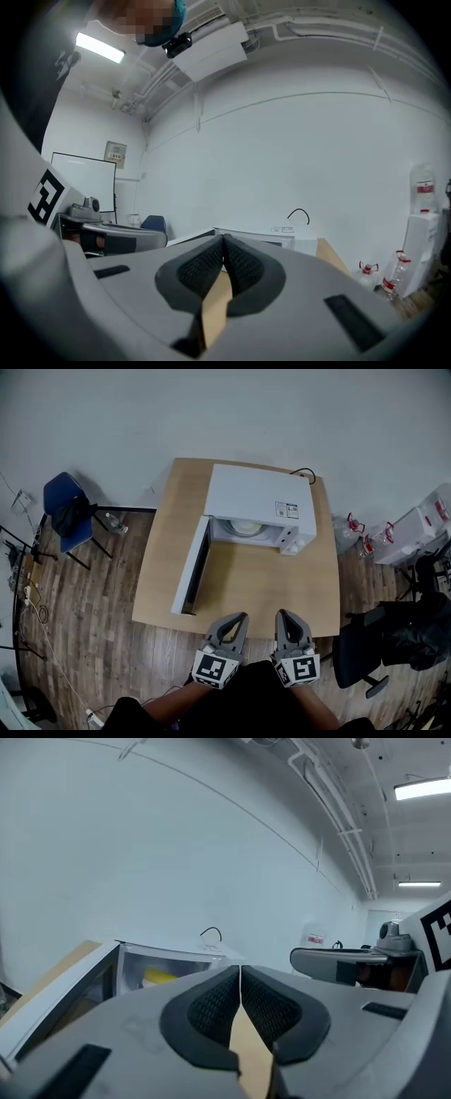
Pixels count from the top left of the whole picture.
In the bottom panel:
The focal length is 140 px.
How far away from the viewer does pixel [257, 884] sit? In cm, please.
about 116.2 centimeters
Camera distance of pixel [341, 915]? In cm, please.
about 213.3 centimeters
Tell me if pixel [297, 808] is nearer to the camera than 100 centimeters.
no
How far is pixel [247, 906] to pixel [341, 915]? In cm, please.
about 224.0 centimeters
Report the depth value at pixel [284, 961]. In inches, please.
about 58.0 inches
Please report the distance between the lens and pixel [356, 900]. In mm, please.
about 2471 millimeters
